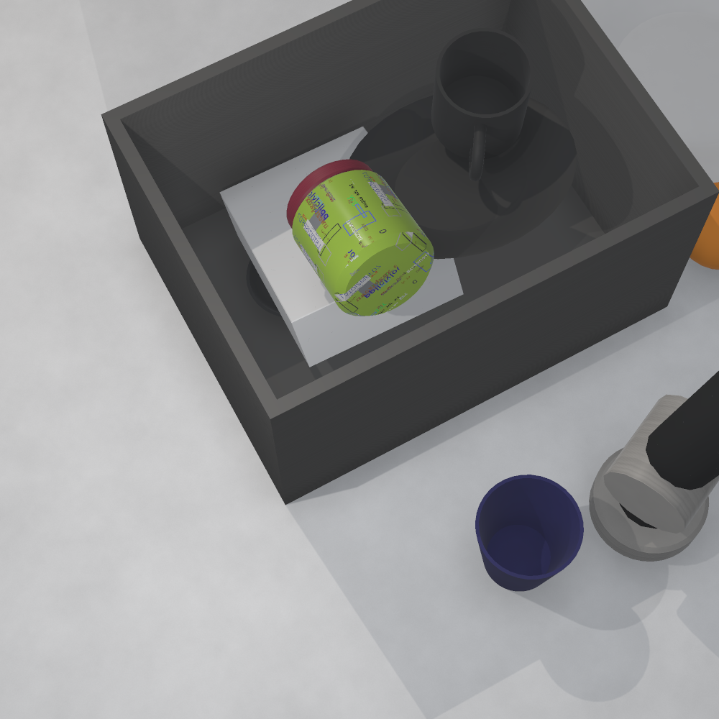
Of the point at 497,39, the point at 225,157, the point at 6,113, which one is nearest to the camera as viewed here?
the point at 497,39

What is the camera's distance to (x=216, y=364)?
1275 millimetres

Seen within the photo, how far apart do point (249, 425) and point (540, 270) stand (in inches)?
11.55

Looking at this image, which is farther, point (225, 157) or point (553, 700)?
point (225, 157)

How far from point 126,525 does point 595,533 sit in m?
0.410

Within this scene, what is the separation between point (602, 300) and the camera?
4.110ft

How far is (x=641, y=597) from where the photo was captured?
1264 mm

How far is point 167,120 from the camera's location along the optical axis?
122.9 cm

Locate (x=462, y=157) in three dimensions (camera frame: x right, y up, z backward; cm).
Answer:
(8.9, 17.5, -127.2)

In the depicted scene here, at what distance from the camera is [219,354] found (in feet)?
3.987

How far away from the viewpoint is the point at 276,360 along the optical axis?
4.416ft

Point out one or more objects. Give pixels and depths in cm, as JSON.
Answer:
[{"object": "jar", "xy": [359, 238], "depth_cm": 112.0}]

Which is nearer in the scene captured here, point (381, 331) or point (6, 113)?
point (381, 331)

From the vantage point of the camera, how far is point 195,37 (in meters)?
1.484

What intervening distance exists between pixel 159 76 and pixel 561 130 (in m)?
0.436

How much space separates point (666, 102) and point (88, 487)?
67.0cm

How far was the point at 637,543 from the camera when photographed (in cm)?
124.6

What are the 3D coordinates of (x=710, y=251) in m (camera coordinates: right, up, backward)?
(0.317, 0.098, -1.331)
